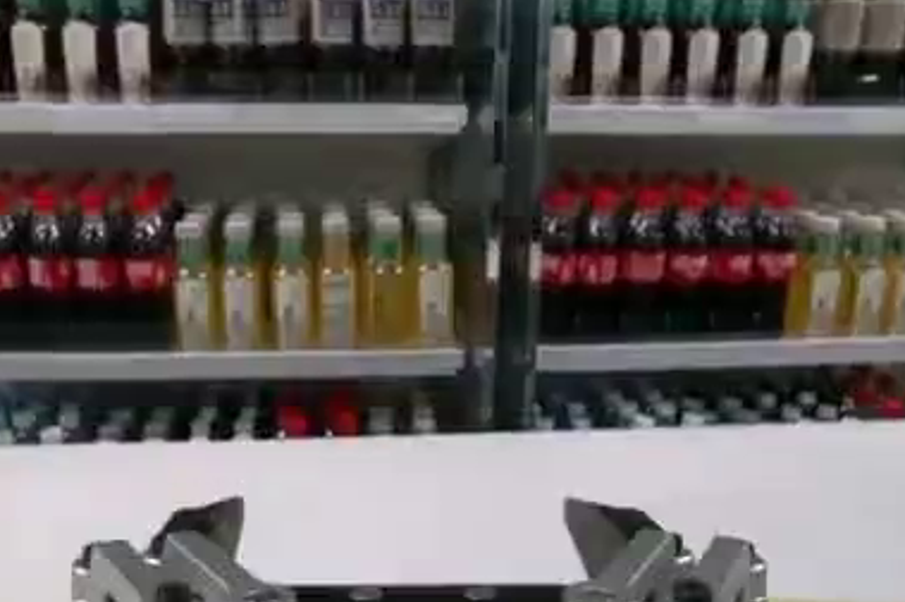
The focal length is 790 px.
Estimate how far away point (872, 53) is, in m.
1.209
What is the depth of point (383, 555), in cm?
50.0
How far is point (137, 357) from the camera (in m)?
1.154
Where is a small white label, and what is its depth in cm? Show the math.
Location: (27, 32)
Endpoints: (26, 22), (30, 98)
Size in the image = √((30 - 26)² + (98 - 22)²) = 76 px
Actual size ≈ 10.5 cm
Distance from the camera = focal length × actual size / size in the image = 790 × 10.5 / 76 = 109.1 cm
